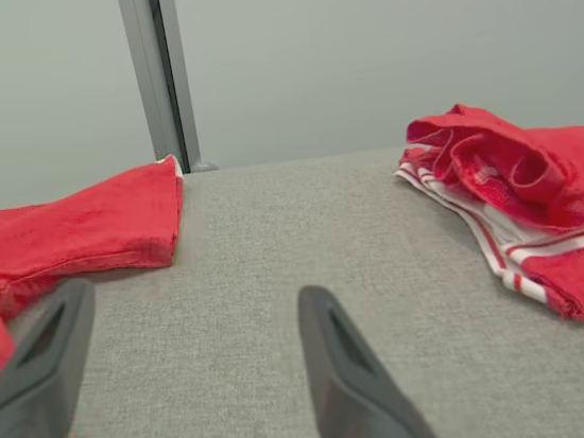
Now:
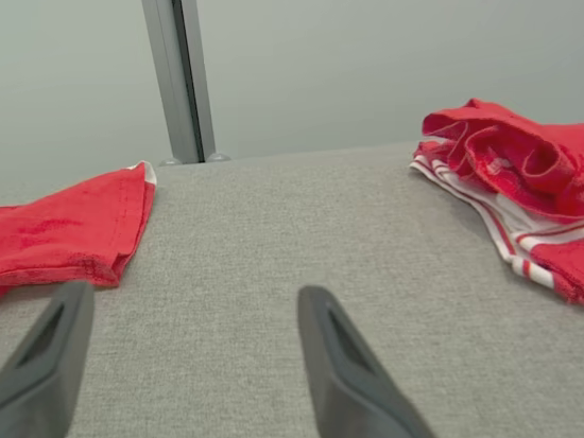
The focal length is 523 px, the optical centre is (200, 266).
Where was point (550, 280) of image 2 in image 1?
[543, 294]
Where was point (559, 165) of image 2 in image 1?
[548, 175]
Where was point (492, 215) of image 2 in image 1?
[480, 226]
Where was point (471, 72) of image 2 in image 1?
[462, 80]
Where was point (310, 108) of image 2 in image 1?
[295, 114]
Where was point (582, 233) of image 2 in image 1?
[574, 244]
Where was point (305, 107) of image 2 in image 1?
[290, 113]
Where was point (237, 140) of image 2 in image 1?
[224, 149]
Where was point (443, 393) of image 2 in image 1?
[433, 421]
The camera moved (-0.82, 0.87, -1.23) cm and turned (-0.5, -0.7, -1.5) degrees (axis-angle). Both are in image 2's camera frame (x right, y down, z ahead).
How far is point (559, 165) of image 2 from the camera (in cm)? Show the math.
Same point in image 1: (548, 175)
Lens distortion: small
With the camera's turn undone = (548, 175) rotated by (0.5, 0.7, 1.5) degrees = (560, 179)
Parallax in y = 179 − 165 = 14 px
Pixels from centre = 179 − 266 = -87 px
Depth = (focal length × move down − pixels from centre × move ahead) ÷ parallax = (523 × 0.87 − (-87) × (-1.23)) ÷ 14 = (455.01 − 107.01) ÷ 14 = 348 ÷ 14 = 24.9 cm
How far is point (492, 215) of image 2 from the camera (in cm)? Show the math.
Same point in image 1: (480, 226)
Lens distortion: small
With the camera's turn undone = (480, 226) rotated by (0.5, 0.7, 1.5) degrees = (489, 229)
Parallax in y = 229 − 215 = 14 px
Pixels from centre = 229 − 266 = -37 px
Depth = (focal length × move down − pixels from centre × move ahead) ÷ parallax = (523 × 0.87 − (-37) × (-1.23)) ÷ 14 = (455.01 − 45.51) ÷ 14 = 409.5 ÷ 14 = 29.2 cm
